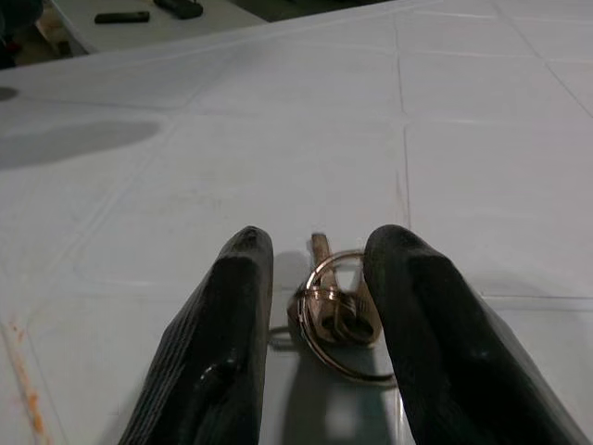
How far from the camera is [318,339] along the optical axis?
10.6 cm

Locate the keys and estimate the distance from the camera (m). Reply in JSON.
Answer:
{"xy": [335, 310], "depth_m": 0.109}

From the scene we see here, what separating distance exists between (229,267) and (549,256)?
11.5cm

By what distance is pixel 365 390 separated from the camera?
98 millimetres

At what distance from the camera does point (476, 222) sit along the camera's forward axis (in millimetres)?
140

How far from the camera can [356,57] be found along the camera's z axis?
0.825 ft

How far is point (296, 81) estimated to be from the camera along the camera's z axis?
0.221 metres

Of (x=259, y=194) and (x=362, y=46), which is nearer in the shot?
(x=259, y=194)

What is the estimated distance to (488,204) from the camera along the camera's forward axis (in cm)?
14.8

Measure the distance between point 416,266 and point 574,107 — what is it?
207 millimetres

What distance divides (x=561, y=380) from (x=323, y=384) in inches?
2.43

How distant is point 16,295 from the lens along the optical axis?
115 millimetres

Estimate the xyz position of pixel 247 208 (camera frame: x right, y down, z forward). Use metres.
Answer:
(-0.019, -0.004, 0.142)

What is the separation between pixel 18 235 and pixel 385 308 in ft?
0.409

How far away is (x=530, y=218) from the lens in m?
0.143

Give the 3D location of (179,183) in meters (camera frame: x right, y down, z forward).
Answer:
(-0.047, -0.014, 0.150)

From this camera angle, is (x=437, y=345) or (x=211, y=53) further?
(x=211, y=53)

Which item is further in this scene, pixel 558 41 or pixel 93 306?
pixel 558 41
